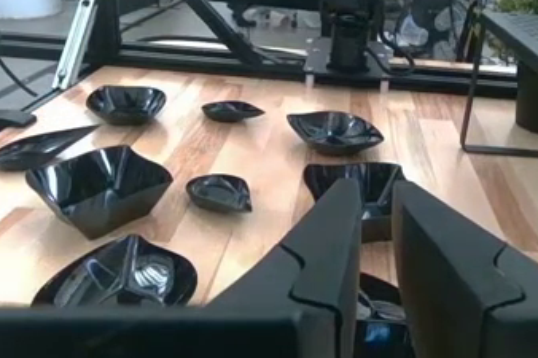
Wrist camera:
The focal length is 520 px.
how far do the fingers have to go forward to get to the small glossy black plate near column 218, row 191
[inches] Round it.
10 in
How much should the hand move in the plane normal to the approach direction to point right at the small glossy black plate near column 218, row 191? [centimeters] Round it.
left: 10 cm, down: 15 cm
